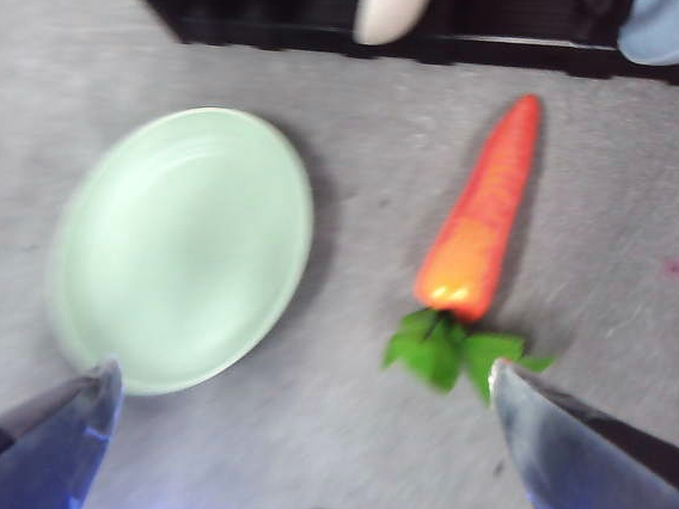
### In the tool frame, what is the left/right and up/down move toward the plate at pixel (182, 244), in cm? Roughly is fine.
Left 9 cm, down 5 cm.

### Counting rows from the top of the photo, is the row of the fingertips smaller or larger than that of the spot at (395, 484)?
Smaller.

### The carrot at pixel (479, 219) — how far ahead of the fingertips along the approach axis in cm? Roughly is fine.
16 cm.

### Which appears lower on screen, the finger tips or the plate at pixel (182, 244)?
The finger tips.

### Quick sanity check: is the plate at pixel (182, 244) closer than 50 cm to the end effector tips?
Yes.

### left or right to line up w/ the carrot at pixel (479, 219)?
Right.

